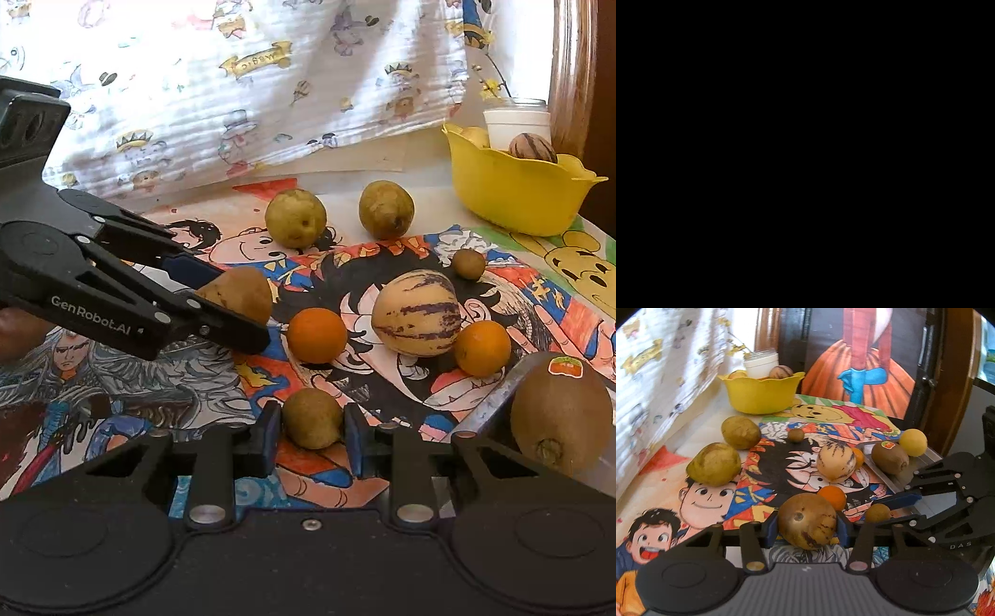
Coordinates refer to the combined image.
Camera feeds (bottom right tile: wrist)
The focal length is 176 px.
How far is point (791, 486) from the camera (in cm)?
21.7
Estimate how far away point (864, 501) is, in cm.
21.0
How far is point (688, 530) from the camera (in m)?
0.142
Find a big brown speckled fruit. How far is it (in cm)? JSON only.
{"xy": [807, 520], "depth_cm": 12.7}
